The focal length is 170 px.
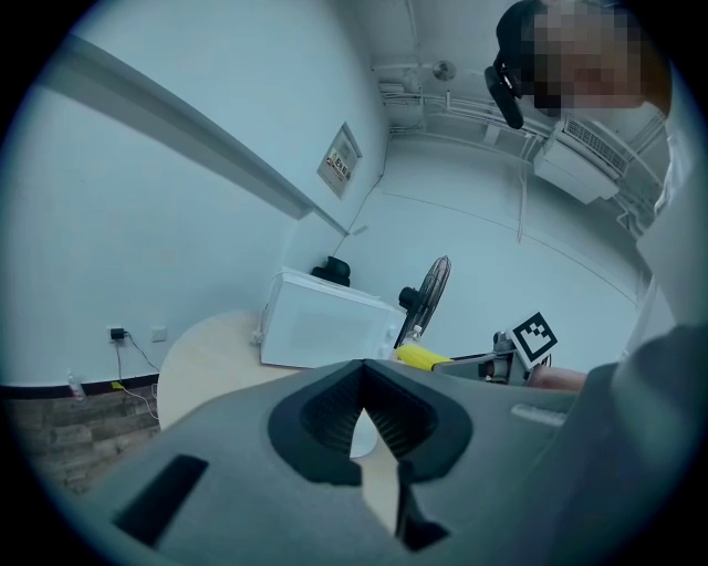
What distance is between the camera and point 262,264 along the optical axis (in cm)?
117.1

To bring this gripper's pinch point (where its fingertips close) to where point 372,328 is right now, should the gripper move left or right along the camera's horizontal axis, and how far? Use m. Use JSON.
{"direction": "right", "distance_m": 0.040}

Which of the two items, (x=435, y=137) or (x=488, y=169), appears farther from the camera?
(x=435, y=137)

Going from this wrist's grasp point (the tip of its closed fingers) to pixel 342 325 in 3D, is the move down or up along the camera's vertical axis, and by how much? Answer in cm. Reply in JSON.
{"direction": "down", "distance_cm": 8.4}

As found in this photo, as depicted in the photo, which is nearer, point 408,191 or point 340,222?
point 340,222

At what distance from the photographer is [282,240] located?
126.7 centimetres

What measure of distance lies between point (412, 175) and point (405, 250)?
997mm

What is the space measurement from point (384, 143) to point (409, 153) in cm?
36.3

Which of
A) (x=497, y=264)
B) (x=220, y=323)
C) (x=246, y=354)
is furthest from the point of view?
(x=497, y=264)

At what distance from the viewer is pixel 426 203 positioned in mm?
1720

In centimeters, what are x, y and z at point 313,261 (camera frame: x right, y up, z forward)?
(-42.6, 18.4, 155.9)

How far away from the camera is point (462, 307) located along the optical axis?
4.811 ft

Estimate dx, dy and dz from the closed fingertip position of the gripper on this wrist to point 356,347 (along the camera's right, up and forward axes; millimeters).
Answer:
(-12, -173, 428)

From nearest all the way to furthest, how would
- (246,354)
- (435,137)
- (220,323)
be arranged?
(246,354), (220,323), (435,137)

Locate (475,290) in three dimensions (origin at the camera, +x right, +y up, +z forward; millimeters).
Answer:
(1156, -95, 1450)

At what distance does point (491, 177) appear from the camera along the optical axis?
147.5cm

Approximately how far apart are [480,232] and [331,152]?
5.415 ft

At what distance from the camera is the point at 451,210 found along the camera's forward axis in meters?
1.624

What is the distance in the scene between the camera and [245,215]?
2.966ft

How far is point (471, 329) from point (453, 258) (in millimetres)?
744

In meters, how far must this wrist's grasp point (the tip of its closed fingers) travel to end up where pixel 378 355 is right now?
0.533

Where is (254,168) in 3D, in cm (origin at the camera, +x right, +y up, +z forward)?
(-64.0, 69.8, 82.2)

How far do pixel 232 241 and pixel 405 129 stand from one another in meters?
2.371

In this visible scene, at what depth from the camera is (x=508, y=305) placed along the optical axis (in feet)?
4.321

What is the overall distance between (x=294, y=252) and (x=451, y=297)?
60.05 inches

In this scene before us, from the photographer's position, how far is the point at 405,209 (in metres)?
1.789

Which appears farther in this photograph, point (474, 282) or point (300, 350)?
point (474, 282)
